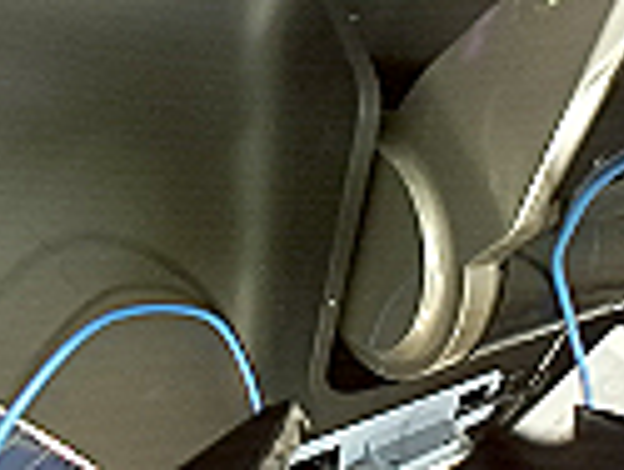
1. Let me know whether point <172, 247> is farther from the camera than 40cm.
Nope
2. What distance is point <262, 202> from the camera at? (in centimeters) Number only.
21.0
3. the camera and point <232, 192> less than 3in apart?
Nope
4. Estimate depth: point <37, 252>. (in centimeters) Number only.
17.8
